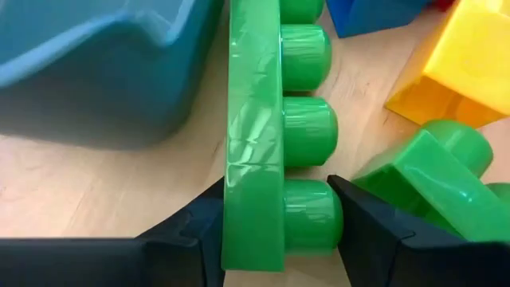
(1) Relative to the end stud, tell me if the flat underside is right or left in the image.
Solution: left
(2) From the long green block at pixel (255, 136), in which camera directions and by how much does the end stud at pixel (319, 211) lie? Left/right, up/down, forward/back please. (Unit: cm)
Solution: 2.0 to the right, 2.3 down, 0.2 back
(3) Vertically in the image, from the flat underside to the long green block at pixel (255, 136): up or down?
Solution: up
